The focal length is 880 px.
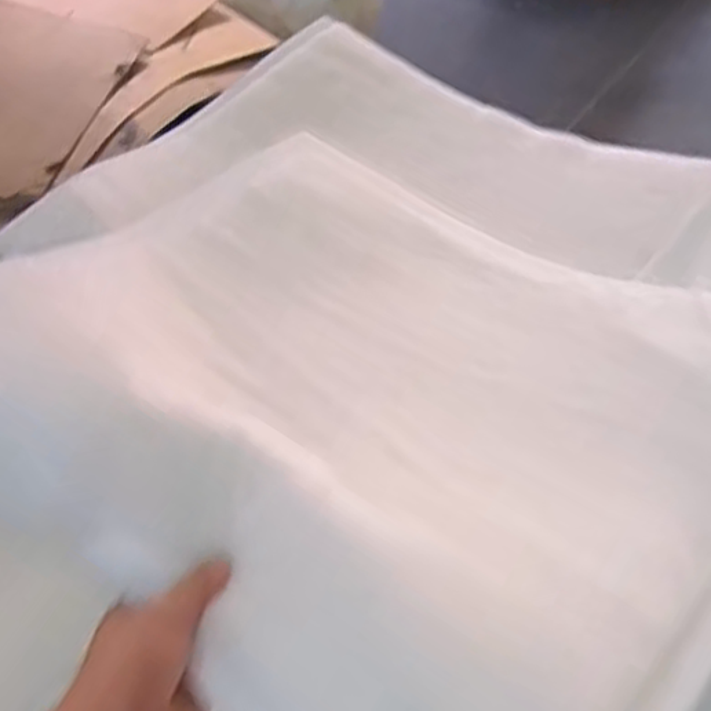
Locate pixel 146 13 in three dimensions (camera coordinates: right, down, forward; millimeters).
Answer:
(-591, -968, 2407)

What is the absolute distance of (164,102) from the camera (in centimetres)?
211.6

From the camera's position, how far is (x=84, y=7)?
7.727 feet

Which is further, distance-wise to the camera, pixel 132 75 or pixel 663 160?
pixel 132 75

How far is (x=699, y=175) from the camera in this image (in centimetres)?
98.6

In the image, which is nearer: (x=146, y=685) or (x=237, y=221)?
(x=146, y=685)

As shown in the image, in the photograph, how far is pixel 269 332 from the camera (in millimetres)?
711

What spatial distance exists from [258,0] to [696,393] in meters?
2.317

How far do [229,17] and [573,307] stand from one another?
2020 mm

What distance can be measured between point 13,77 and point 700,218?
1.711m

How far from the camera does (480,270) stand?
31.98 inches

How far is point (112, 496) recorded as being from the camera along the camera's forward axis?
22.95 inches

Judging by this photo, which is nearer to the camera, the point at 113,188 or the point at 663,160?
the point at 113,188

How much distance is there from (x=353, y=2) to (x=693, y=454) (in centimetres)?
228.7

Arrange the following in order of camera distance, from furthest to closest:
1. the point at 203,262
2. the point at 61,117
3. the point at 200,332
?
the point at 61,117 > the point at 203,262 > the point at 200,332

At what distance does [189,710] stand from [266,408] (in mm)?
223

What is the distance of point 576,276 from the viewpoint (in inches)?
31.60

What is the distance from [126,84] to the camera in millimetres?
2066

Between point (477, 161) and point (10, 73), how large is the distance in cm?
147.6

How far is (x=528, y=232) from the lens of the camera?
0.945 metres

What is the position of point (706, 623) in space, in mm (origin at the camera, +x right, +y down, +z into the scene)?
(195, 150, 517)

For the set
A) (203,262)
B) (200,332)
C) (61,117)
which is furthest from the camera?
(61,117)

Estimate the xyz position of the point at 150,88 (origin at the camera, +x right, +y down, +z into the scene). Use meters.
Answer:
(-0.506, -0.659, 2.107)
